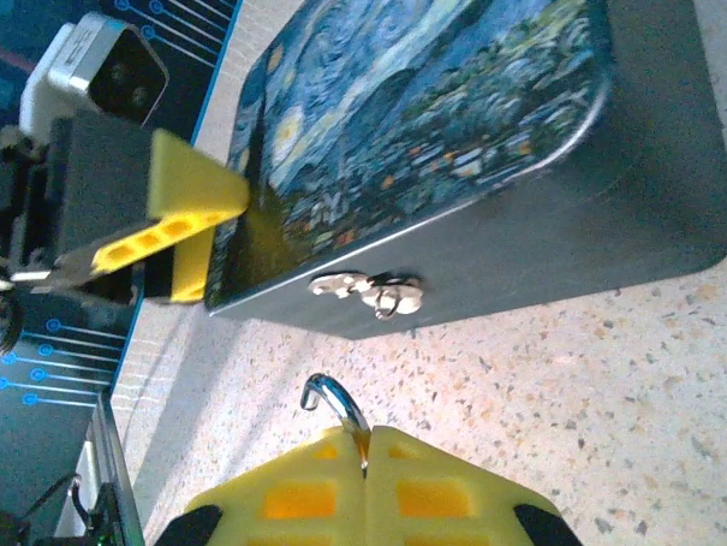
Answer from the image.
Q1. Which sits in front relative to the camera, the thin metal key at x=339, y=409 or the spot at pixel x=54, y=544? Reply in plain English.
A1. The thin metal key at x=339, y=409 is closest.

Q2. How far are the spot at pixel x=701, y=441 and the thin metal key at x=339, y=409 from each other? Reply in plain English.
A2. Approximately 0.089 m.

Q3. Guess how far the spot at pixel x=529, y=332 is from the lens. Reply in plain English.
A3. About 0.158 m from the camera.

